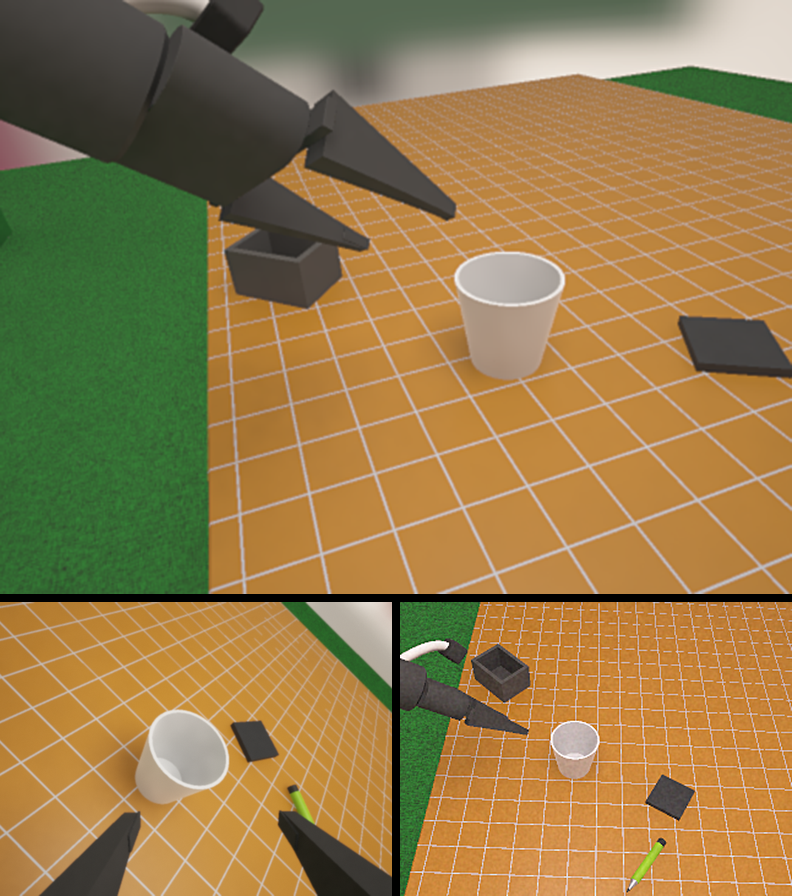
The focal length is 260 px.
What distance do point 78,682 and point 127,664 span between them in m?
0.09

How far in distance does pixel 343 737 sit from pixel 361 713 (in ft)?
0.63

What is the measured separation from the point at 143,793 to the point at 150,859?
0.07 metres

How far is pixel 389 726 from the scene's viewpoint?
81.7 cm

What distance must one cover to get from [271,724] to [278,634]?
37.8cm

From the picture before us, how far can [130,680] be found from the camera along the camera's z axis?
0.38m

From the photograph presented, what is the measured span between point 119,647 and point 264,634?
0.44 metres

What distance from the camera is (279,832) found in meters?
0.38

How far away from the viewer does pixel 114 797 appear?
288 millimetres

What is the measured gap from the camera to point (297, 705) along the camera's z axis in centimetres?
59.5

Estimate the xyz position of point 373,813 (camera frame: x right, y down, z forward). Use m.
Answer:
(0.359, 0.130, 0.531)

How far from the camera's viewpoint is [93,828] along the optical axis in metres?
0.26

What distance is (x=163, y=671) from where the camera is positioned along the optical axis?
16.83 inches

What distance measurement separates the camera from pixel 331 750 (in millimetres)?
569

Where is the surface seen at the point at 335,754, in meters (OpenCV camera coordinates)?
(0.302, 0.012, 0.570)

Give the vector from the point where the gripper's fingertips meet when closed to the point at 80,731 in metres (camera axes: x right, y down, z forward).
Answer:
(-0.144, -0.058, 0.165)

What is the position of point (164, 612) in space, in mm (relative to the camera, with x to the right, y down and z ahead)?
(-63, -269, 513)

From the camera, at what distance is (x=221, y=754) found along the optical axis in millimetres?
288

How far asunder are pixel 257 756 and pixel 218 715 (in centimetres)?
9.3
